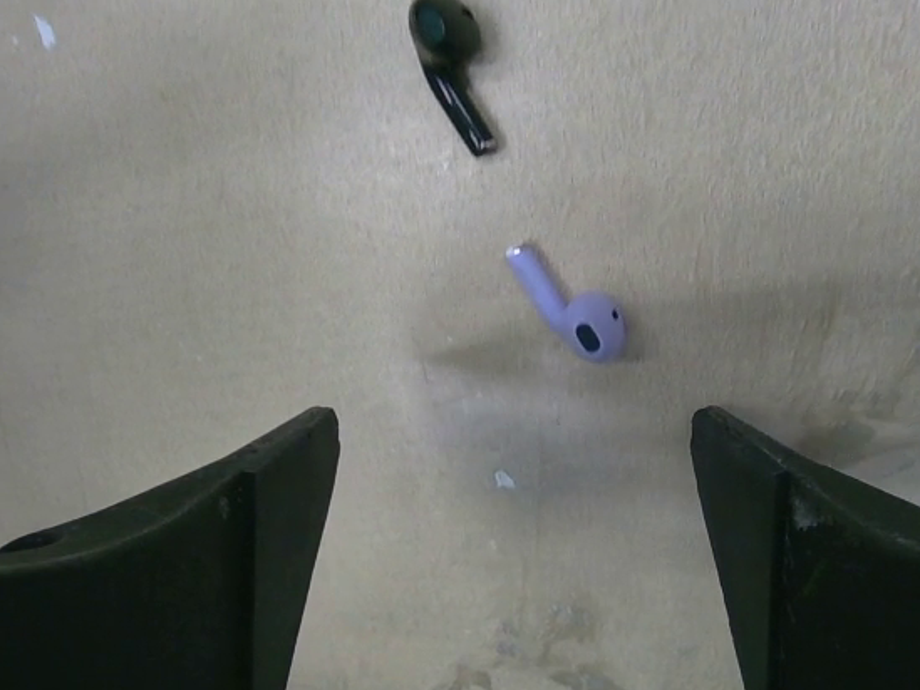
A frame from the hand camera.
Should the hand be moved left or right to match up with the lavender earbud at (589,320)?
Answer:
Right.
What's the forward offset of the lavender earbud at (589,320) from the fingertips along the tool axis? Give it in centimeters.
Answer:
Approximately 1.8 cm.
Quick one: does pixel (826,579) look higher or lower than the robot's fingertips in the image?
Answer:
Lower.
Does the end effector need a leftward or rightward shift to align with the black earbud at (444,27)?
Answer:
Left.
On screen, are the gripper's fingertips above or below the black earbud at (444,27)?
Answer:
Below.
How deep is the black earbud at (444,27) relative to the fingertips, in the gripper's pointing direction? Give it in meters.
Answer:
Approximately 0.044 m.
